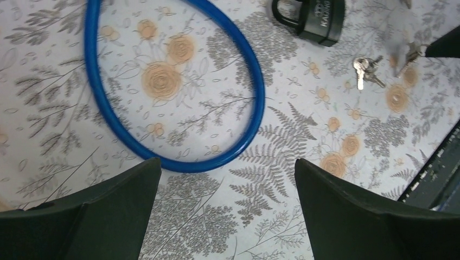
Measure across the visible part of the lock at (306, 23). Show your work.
True size: about 7.4 cm
Opposite edges: (280, 23), (343, 23)
Size in the image = 343 - 280 = 63 px
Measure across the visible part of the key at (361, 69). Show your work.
True size: about 4.4 cm
Opposite edges: (361, 57), (361, 89)
Size in the image = 89 - 57 = 32 px
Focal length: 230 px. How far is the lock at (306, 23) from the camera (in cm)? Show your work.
Distance = focal length * true size / size in the image = 230 * 7.4 / 63 = 27.0 cm
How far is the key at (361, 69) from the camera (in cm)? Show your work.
Distance = focal length * true size / size in the image = 230 * 4.4 / 32 = 31.6 cm
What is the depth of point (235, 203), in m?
0.269
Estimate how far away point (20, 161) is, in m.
0.214
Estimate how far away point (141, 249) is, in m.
0.242
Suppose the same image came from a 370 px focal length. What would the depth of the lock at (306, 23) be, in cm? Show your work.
Distance = focal length * true size / size in the image = 370 * 7.4 / 63 = 43.5 cm
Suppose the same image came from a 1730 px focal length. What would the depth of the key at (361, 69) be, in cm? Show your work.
Distance = focal length * true size / size in the image = 1730 * 4.4 / 32 = 237.9 cm
